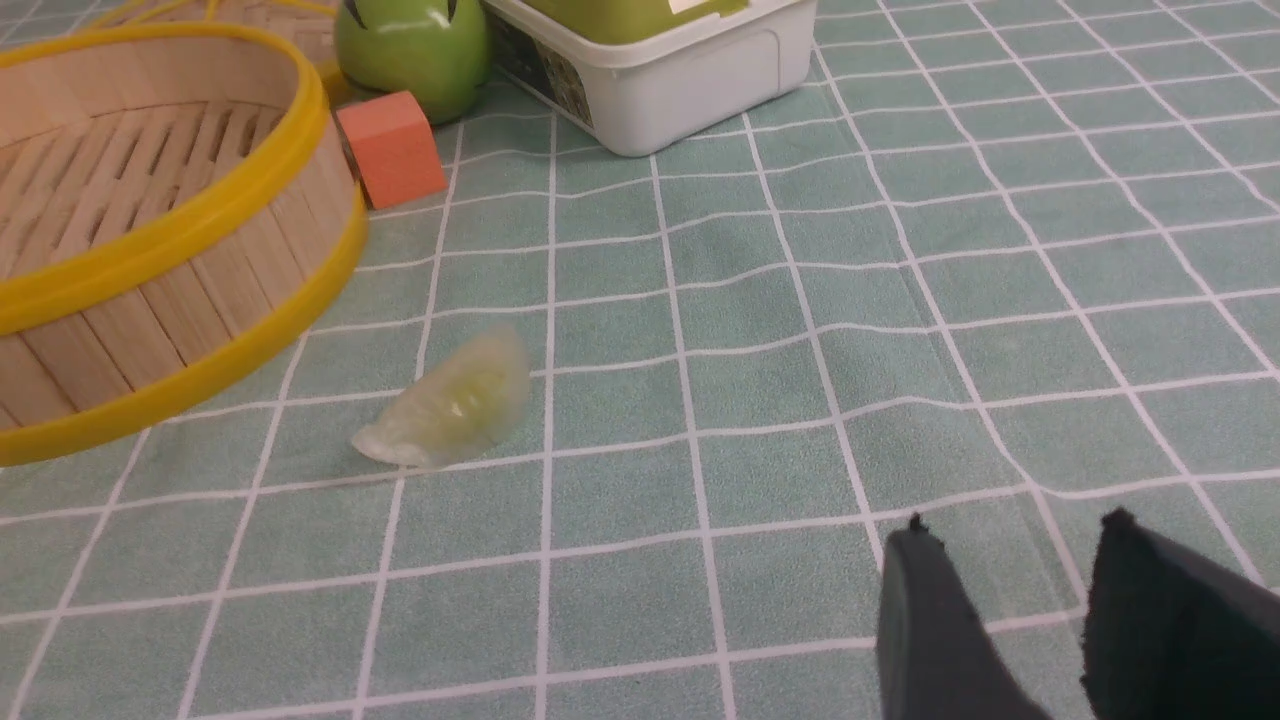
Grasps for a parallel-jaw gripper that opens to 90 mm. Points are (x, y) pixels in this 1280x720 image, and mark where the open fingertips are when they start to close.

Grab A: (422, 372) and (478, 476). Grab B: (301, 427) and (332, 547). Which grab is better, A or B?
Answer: A

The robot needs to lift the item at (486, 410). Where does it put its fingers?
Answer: [[319, 441], [585, 404]]

